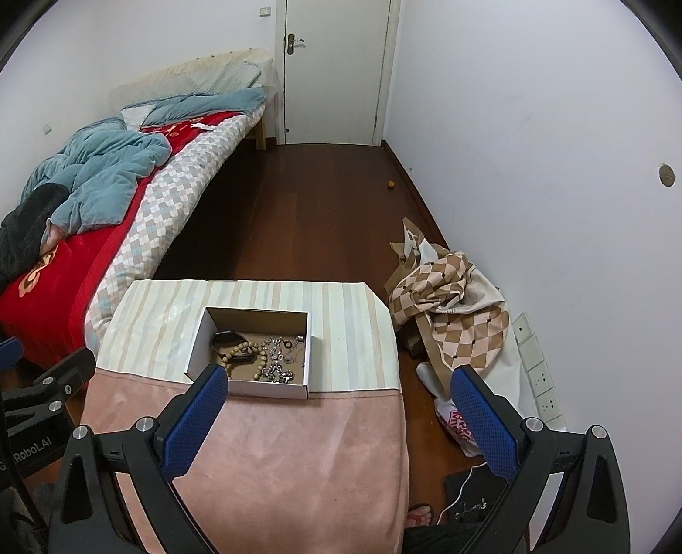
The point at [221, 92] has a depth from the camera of 1.6 m.
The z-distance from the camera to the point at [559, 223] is 0.5 m.
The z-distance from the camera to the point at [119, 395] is 0.3 m.
